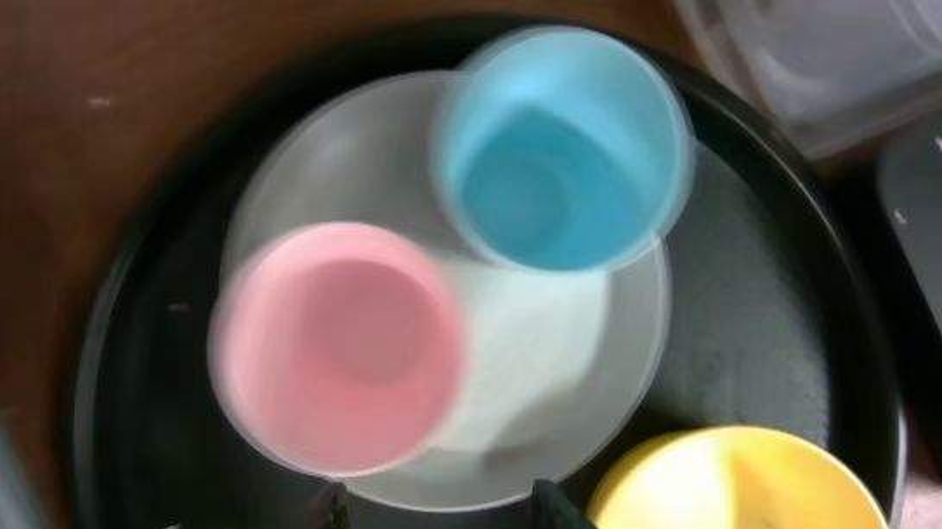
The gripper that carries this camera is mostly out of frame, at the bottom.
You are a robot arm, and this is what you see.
(1) Does the end effector need a leftward or rightward shift to align with the blue cup seen at [564, 136]?
1: left 2: right
Solution: 2
(2) How much farther forward along the tool axis is the pink cup seen at [335, 326] than the fingertips?
1: 6 in 2: 3 in
Solution: 1
(3) Forward distance along the gripper's pointing direction, fingertips to the round tray seen at [776, 358]?
1: 3 in 2: 2 in 3: 6 in 4: 11 in
Solution: 3
(4) how far ahead along the gripper direction is the blue cup seen at [564, 136]
1: 3 in 2: 6 in 3: 2 in
Solution: 2
(5) How far must I translate sideways so my jaws align with the round tray seen at [776, 358]?
1: 6 in to the right 2: 6 in to the left
Solution: 1
(6) Is the pink cup seen at [335, 326] sitting left or right of the fingertips?
1: left 2: right
Solution: 1
